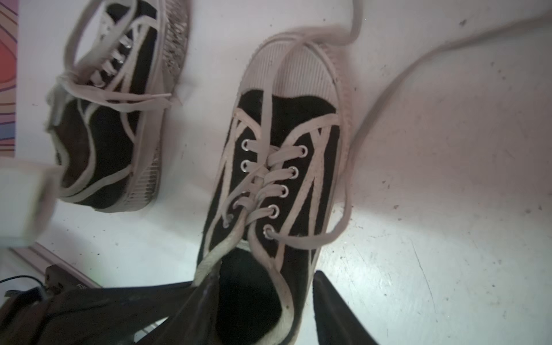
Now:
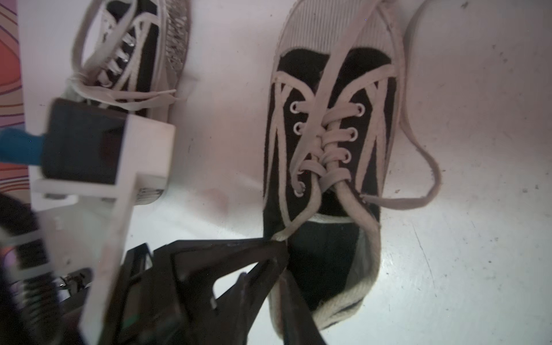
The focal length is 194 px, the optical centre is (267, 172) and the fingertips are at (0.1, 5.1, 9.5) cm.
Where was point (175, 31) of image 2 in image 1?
[174, 36]
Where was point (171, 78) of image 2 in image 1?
[168, 82]
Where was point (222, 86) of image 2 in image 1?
[219, 92]
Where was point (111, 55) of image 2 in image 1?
[107, 55]
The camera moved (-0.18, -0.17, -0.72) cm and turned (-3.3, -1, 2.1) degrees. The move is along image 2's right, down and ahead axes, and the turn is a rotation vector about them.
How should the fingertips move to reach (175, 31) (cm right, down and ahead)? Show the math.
Match in image 1: (174, 36)
Lens distortion: small
Corrected for the turn = (174, 36) rotated by (3.3, 1, -2.1) degrees = (169, 24)
Shift in y = 24 - 31 = -7 px, too small to triangulate
Depth ≈ 19.8 cm
Right of the camera ≈ -9.4 cm
Down from the camera ≈ -13.5 cm
Offset = (right, down, depth) - fingertips = (-9.4, -13.5, 19.8) - (0.1, 5.1, 9.5) = (-9.5, -18.6, 10.3) cm
Is that point where the fingertips would close? no
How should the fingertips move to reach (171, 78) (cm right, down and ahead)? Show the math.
Match in image 1: (168, 82)
Lens distortion: small
Corrected for the turn = (168, 82) rotated by (3.3, 1, -2.1) degrees = (166, 73)
Shift in x = 166 - 171 = -5 px, too small to triangulate
Depth ≈ 21.2 cm
Right of the camera ≈ -10.5 cm
Down from the camera ≈ -9.6 cm
Offset = (right, down, depth) - fingertips = (-10.5, -9.6, 21.2) - (0.1, 5.1, 9.5) = (-10.6, -14.7, 11.7) cm
Is that point where the fingertips would close? no
